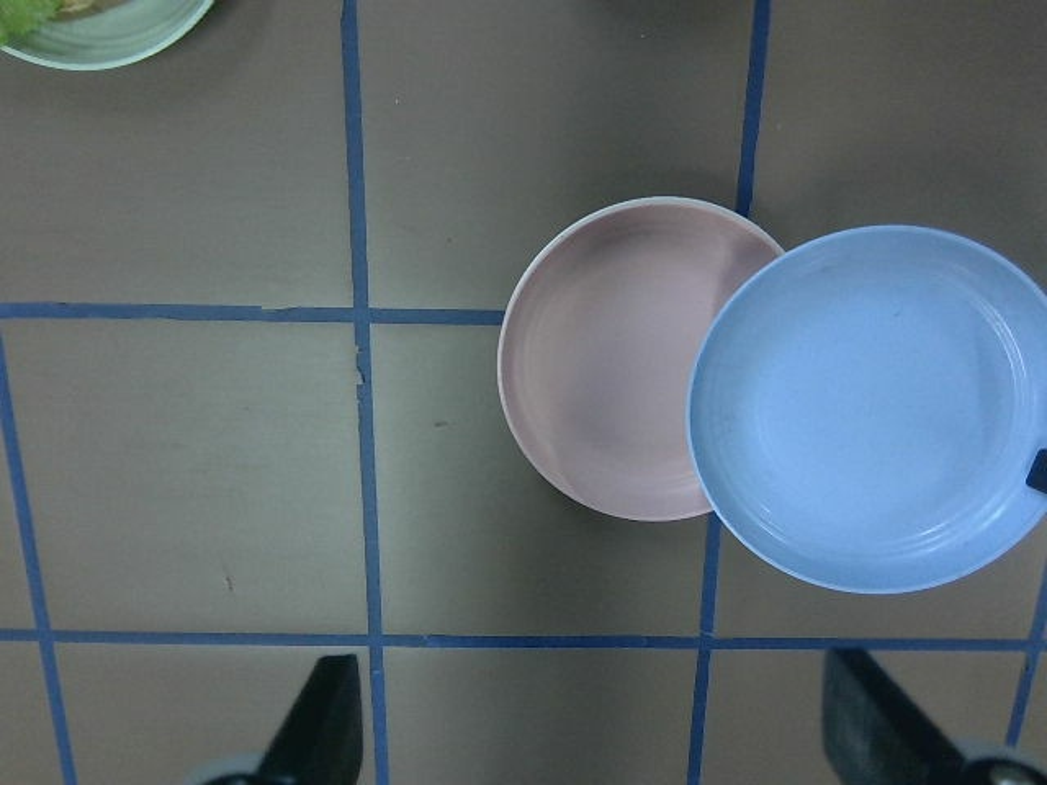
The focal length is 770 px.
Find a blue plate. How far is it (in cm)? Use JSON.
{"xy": [867, 408], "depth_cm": 45.2}
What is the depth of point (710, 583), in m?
0.572
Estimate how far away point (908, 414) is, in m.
0.451
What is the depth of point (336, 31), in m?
0.458
